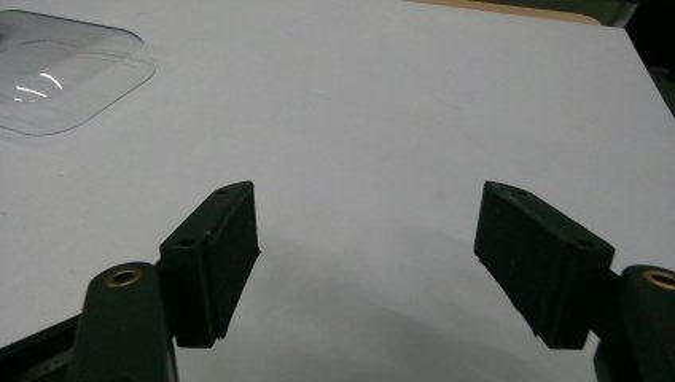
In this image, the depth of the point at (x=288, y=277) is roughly 13.3 cm.
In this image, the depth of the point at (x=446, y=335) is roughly 11.9 cm.
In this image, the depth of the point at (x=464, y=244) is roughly 14.5 cm.
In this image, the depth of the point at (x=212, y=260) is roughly 6.9 cm.
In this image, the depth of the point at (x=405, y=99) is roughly 21.9 cm.
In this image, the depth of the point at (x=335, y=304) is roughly 12.6 cm.
